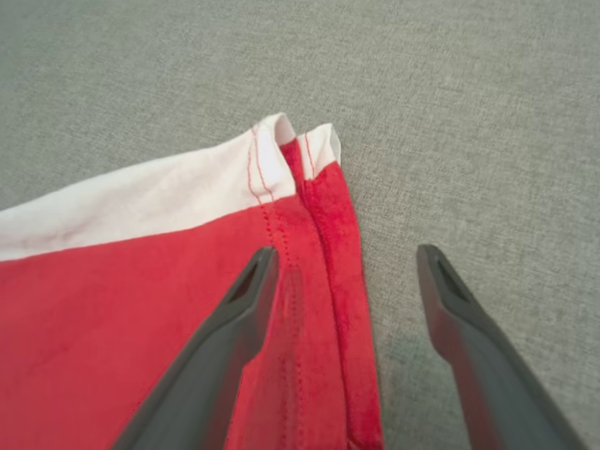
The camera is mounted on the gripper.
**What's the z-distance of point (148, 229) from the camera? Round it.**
Approximately 15 cm.

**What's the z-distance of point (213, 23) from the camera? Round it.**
Approximately 21 cm.

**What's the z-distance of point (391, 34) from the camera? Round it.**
Approximately 17 cm.

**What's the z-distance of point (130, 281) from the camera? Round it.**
Approximately 14 cm.

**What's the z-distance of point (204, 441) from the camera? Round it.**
Approximately 6 cm.

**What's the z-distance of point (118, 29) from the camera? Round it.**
Approximately 23 cm.

